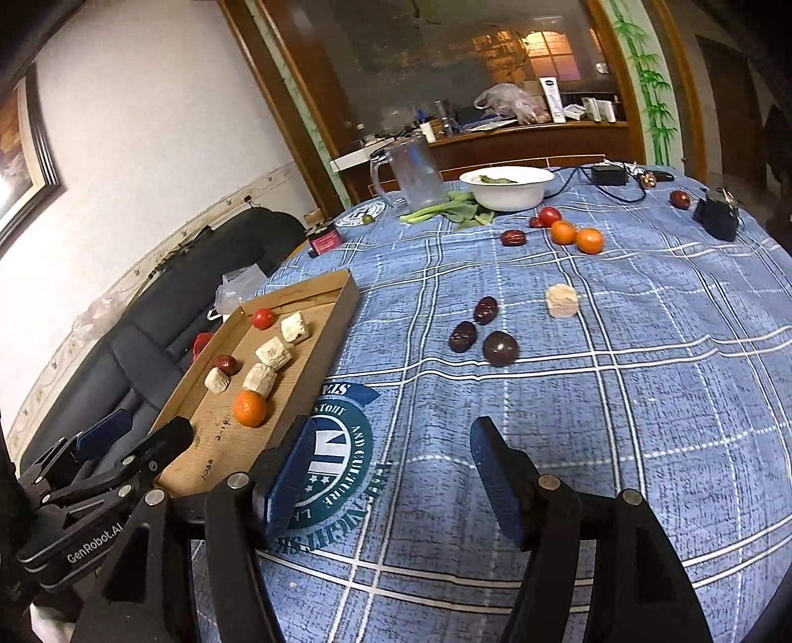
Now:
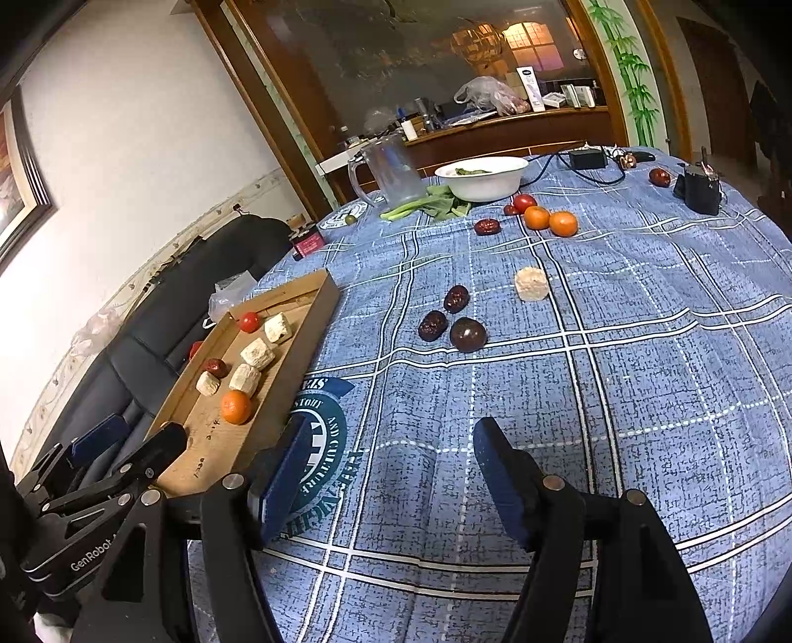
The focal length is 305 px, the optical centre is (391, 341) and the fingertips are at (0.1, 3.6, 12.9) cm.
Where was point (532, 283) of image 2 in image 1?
[564, 300]
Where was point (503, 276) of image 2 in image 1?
[531, 290]
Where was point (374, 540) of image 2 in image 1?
[407, 556]
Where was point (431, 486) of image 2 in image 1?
[466, 503]
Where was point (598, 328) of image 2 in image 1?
[626, 349]
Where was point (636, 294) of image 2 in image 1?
[661, 317]
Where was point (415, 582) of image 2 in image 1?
[450, 599]
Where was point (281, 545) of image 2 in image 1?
[301, 558]
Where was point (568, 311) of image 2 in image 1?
[596, 331]
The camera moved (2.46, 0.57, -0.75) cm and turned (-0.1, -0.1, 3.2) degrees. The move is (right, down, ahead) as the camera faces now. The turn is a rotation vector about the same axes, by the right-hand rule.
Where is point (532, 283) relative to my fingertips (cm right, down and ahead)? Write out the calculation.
In image 1: (564, 300)
Lens distortion: too large to triangulate
Estimated depth: about 22.3 cm
Right of the camera: about 11.3 cm
Down from the camera: about -4.7 cm
Offset = (right, down, depth) - fingertips = (11.3, -4.7, 22.3) - (0.1, 3.6, 12.9) = (11.2, -8.3, 9.4) cm
If I closed now, would that point be between the fingertips? no
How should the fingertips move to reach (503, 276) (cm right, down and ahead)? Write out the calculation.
In image 1: (531, 290)
Lens distortion: too large to triangulate
Estimated depth: about 27.2 cm
Right of the camera: about 10.7 cm
Down from the camera: about -6.2 cm
Offset = (right, down, depth) - fingertips = (10.7, -6.2, 27.2) - (0.1, 3.6, 12.9) = (10.6, -9.8, 14.3) cm
If I closed now, would that point be between the fingertips? no
